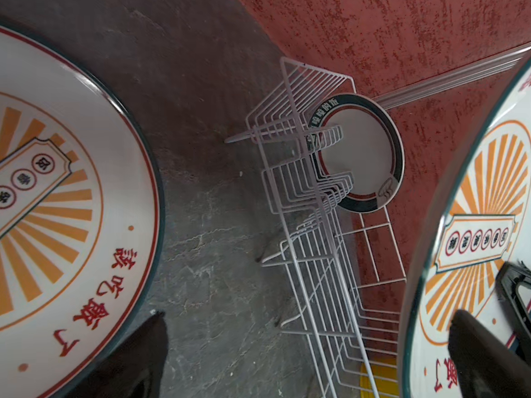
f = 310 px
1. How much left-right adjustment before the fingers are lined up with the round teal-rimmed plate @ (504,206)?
Right 11.8 centimetres
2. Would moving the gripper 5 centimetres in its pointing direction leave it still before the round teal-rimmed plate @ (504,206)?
Yep
